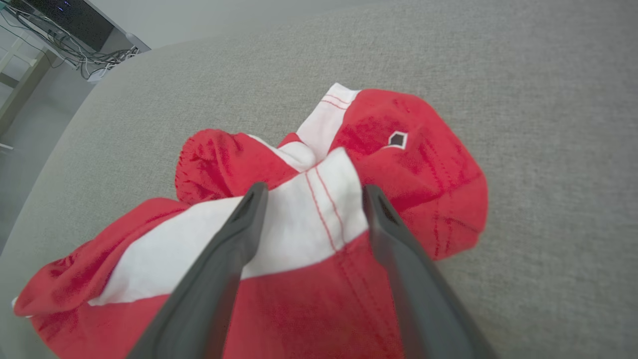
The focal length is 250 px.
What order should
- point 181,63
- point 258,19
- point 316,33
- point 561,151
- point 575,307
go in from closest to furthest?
point 575,307 < point 561,151 < point 316,33 < point 181,63 < point 258,19

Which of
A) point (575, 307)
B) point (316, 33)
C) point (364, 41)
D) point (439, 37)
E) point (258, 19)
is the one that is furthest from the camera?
point (258, 19)

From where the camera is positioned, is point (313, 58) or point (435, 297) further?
point (313, 58)

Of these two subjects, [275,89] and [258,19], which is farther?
[258,19]

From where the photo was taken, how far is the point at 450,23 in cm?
19.3

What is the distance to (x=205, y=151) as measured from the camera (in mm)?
146

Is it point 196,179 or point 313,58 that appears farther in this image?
point 313,58

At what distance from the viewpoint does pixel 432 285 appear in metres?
0.062

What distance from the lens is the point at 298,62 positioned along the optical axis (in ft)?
0.773

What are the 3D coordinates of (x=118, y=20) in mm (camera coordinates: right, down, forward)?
(-668, -527, 795)

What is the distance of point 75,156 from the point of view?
34.2cm

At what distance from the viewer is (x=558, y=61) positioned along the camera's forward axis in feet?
0.477

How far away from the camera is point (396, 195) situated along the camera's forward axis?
10.8 cm

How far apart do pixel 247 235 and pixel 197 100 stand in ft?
0.779

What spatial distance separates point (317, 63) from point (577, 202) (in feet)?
0.675

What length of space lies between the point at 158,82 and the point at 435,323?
1.340ft

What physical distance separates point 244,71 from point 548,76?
10.03 inches

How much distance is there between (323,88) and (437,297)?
0.180 metres

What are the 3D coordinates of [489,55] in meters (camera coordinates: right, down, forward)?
(0.120, -0.084, 0.164)

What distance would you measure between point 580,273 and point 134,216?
232 mm

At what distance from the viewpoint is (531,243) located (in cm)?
11.4

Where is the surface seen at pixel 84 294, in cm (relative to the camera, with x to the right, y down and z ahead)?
(-13.7, 7.0, 13.8)

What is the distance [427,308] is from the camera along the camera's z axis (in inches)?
2.31
